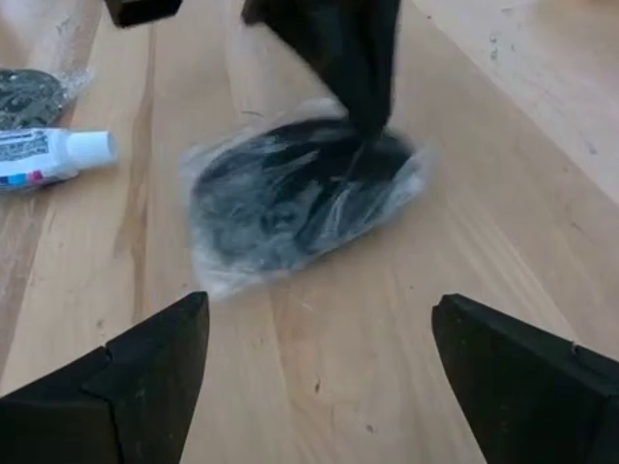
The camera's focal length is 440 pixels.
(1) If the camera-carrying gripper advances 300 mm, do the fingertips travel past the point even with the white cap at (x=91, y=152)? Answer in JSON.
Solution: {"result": true}
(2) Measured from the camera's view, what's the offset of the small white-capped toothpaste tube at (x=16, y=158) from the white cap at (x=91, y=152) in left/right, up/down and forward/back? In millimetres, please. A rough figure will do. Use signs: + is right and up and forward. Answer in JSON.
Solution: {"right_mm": -32, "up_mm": -4, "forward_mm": -6}
